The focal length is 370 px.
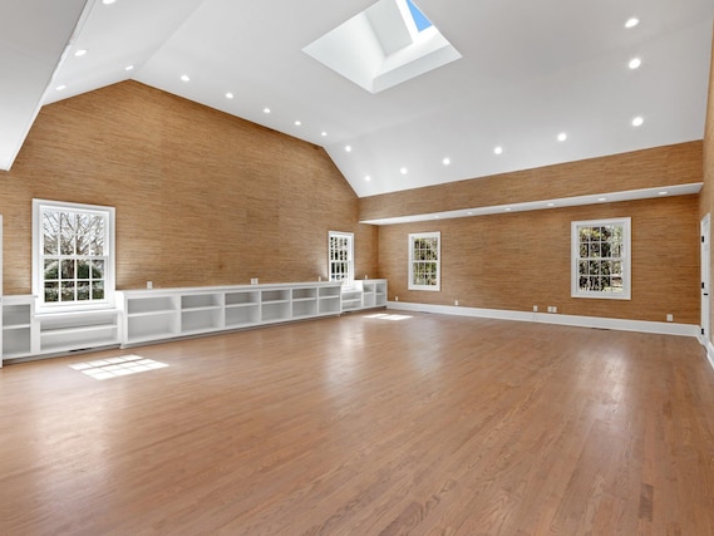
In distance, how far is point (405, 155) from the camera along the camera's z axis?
28.5 feet

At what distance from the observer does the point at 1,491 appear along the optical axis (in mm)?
2041

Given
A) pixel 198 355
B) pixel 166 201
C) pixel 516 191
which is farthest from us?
pixel 516 191

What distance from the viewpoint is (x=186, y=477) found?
2.20 meters

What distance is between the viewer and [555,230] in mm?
8322

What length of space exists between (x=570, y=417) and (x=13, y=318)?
675 centimetres

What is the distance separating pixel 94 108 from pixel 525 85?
679 cm

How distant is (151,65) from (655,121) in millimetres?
7878

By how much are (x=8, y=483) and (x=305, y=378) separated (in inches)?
101

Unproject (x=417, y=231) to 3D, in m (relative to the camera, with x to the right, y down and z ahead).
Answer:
(1.69, -1.03, 10.60)

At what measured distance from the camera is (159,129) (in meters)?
6.46

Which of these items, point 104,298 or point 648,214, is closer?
point 104,298

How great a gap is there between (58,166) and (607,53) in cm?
792

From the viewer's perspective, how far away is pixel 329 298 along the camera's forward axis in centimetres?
933

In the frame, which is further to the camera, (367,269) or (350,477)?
(367,269)

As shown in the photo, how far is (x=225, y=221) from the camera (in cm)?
744

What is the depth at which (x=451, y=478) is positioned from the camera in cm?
222

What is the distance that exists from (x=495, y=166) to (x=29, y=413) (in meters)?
8.28

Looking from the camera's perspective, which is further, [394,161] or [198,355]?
[394,161]

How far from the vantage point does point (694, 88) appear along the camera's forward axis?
5368 mm

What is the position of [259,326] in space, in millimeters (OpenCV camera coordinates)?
(-2034, 1220, 7688)

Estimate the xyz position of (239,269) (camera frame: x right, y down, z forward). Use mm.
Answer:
(-2448, 26, 7676)

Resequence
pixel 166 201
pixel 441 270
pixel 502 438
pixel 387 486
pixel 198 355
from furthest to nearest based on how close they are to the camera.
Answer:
pixel 441 270
pixel 166 201
pixel 198 355
pixel 502 438
pixel 387 486
